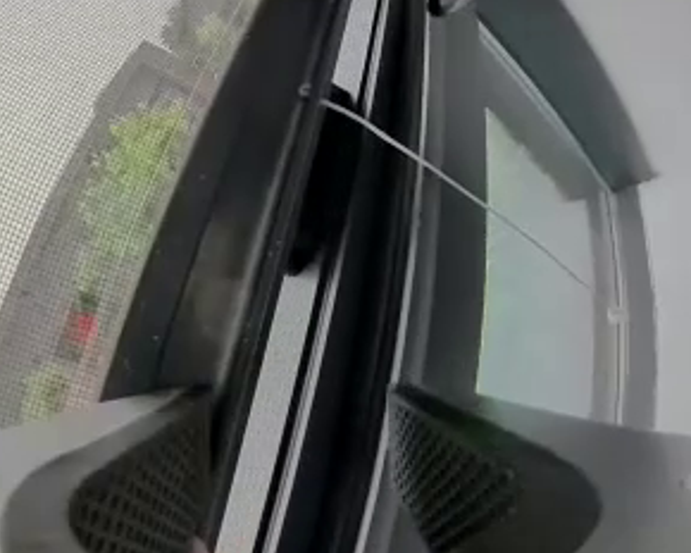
Between the surface at (198,325) and the surface at (227,353), the distance is 11 mm.
The distance between the lens and the surface at (227,353) is 94 mm.
The depth of the surface at (198,373) is 90 mm.
From the lens, the surface at (232,361) is about 94 mm away.
From the camera's viewpoint, the closer of the surface at (618,315) and the surface at (189,361) is the surface at (189,361).
The estimated depth of the surface at (198,325) from the camera is 91 mm.
From the viewpoint of this photo, the surface at (444,404) is 92 mm away.
